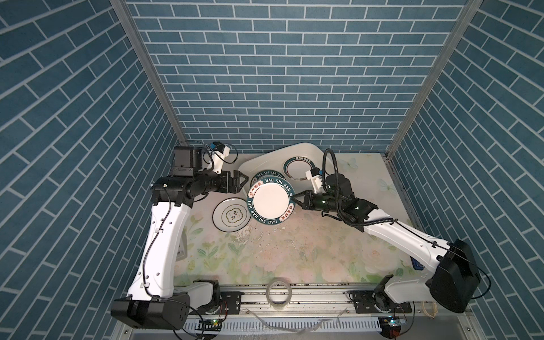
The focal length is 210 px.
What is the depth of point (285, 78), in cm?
91.9
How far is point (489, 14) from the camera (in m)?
0.683
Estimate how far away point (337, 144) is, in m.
1.221
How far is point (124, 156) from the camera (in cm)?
74.5
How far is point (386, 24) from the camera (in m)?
0.768
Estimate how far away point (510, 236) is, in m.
0.614
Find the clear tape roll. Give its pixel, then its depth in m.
(276, 306), 0.723 m
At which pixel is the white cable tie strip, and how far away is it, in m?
(337, 319), 0.725 m
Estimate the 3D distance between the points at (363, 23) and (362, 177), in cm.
69.8
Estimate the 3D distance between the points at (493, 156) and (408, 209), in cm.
45.5
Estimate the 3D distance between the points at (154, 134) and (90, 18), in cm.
42.1
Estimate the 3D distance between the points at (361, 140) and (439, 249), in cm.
84.6
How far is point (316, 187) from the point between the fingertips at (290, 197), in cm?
11.0
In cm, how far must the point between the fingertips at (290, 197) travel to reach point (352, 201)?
23.1
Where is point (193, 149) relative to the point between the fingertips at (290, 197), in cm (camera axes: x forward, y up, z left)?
-24.7, 14.9, 25.0
